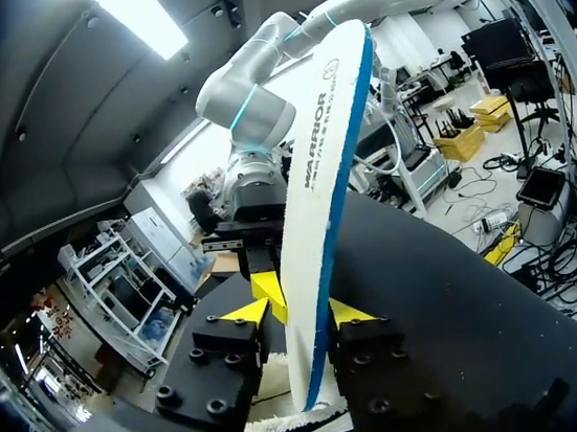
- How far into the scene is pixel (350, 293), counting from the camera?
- 0.29 m
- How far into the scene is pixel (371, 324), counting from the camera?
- 0.08 m
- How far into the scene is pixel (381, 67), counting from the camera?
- 1.24 m
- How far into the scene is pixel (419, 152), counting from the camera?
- 1.54 m
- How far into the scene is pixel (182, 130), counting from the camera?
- 4.12 m
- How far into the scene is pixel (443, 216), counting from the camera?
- 1.30 m
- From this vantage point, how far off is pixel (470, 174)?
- 1.35 m
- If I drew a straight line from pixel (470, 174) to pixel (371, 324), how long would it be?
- 1.98 m
